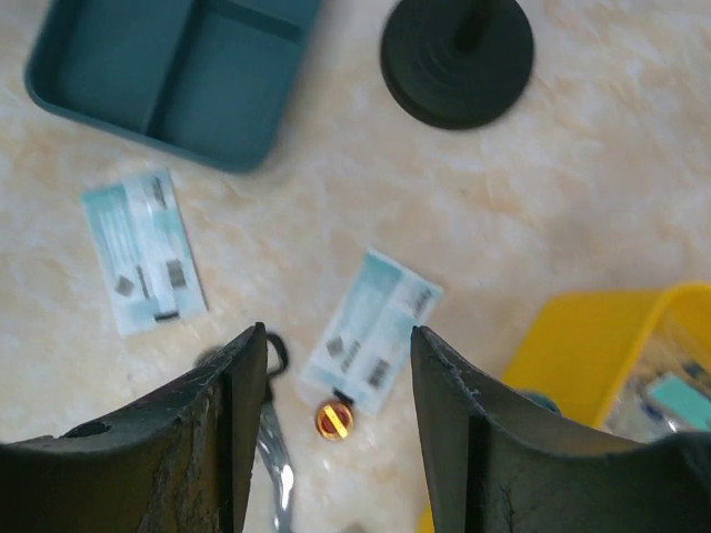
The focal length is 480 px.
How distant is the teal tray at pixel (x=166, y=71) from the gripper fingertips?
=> 9.6 in.
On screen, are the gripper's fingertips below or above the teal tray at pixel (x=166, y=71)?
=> Below.
